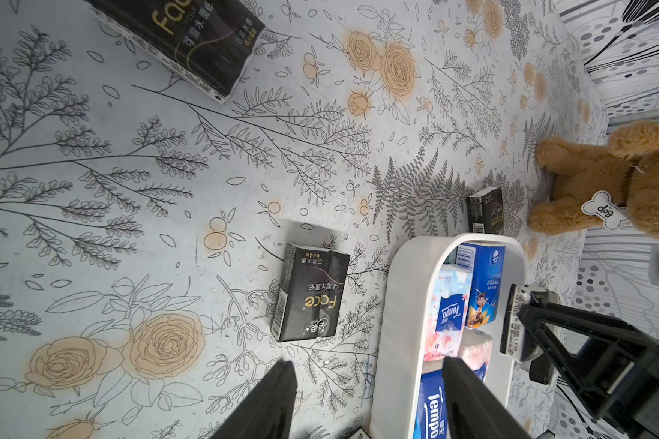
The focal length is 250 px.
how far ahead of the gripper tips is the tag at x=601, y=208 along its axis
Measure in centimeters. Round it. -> 27
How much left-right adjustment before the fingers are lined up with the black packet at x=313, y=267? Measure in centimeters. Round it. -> 4 to the left
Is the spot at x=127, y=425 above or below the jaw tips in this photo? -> Below
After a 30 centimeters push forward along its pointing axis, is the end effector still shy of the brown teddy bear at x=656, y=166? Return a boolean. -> False
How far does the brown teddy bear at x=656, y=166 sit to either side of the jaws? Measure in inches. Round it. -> 14 to the right
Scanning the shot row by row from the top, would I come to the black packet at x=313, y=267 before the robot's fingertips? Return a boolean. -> True
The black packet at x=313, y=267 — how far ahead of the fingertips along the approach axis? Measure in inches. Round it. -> 3
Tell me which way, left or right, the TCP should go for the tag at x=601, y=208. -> right
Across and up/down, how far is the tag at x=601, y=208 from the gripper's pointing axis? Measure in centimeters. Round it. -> 34 to the right; 5 down
